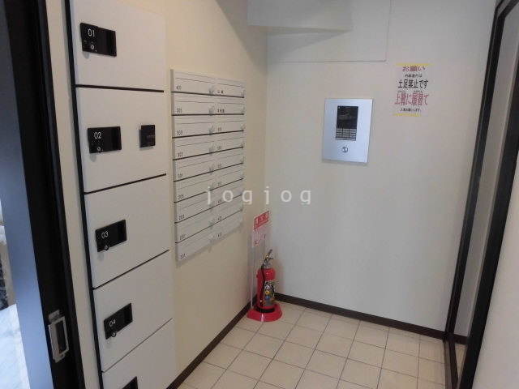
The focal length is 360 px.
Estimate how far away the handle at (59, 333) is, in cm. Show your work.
Endpoints: (54, 311), (61, 360)
Physical size ≈ 17.1 cm
Size in pixels = √((61 − 54)² + (360 − 311)²) = 49 px
Depth = focal length × physical size ÷ size in pixels = 360 × 17.1 ÷ 49 = 125.6 cm
